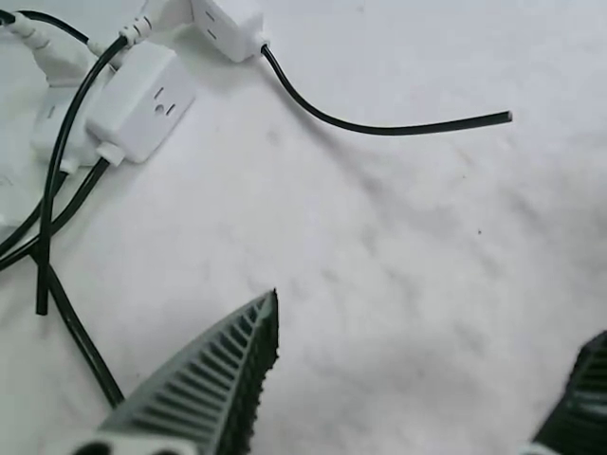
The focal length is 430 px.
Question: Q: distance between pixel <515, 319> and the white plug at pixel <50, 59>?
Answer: 214 millimeters

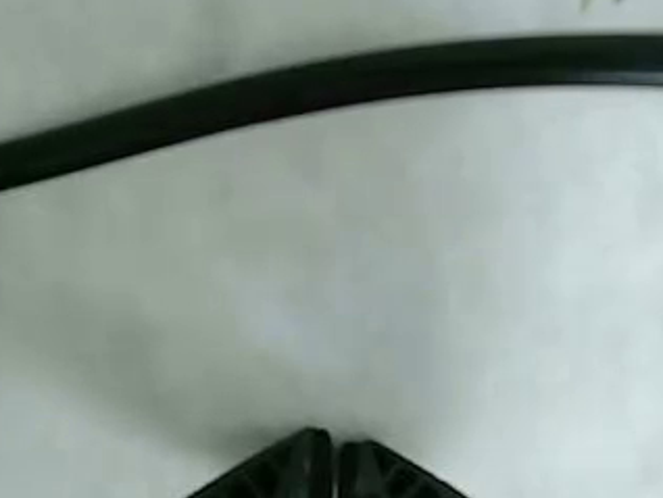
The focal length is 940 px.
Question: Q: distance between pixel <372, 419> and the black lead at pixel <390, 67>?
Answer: 44 millimeters

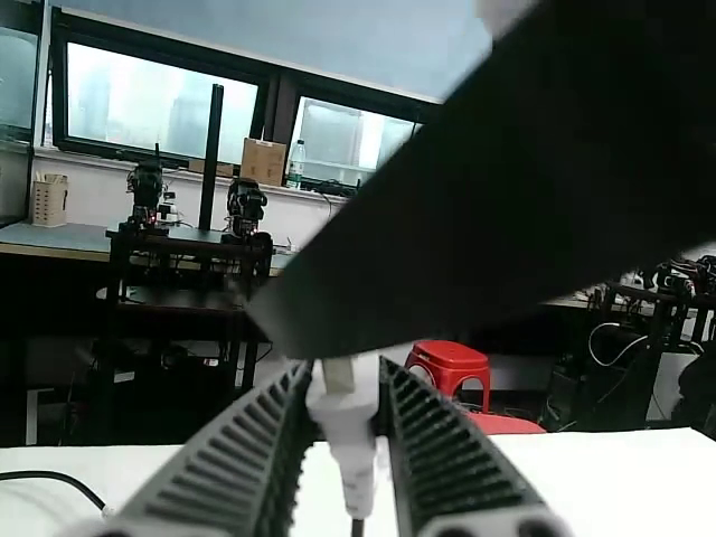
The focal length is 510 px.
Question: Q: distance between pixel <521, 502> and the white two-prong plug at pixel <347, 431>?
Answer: 41 millimeters

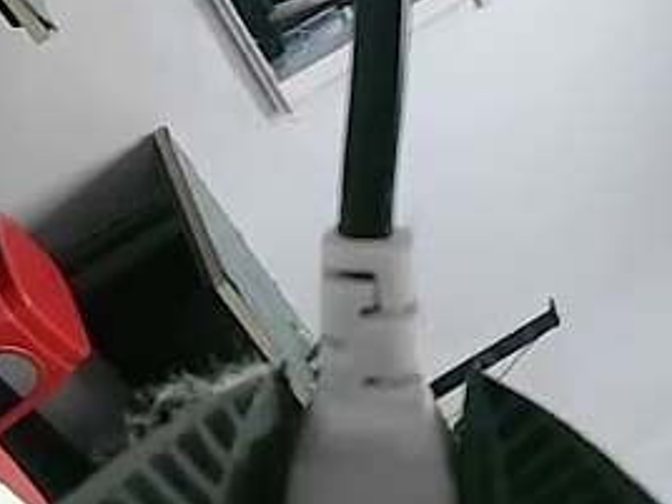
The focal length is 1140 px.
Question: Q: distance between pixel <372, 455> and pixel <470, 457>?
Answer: 10 millimeters

